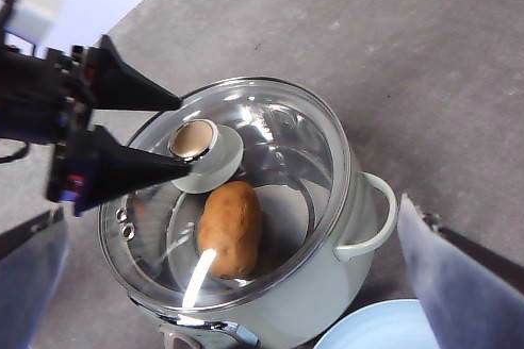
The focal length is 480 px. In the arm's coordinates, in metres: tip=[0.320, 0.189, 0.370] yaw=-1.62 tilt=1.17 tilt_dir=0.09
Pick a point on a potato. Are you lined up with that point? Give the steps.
Potato: pixel (229, 230)
Where the gripper would land, going straight down: below the picture
Error right in the picture ≈ -0.084 m
Error up in the picture ≈ 0.161 m
Picture right, in the arm's axes = (cos(yaw), sin(yaw)) = (cos(-1.62), sin(-1.62)) = (-0.049, -0.999)
Picture up, in the arm's axes = (-sin(yaw), cos(yaw)) = (0.999, -0.049)
Move = error right × picture right + error up × picture up = -0.084 × (-0.049, -0.999) + 0.161 × (0.999, -0.049) = (0.165, 0.076) m
Target = tip + move = (0.320, 0.189) + (0.165, 0.076) = (0.485, 0.265) m
Distance to move = √(0.165² + 0.076²) = 0.182 m
Lined up (within 0.02 m)? 0.182 ≥ 0.02, so no
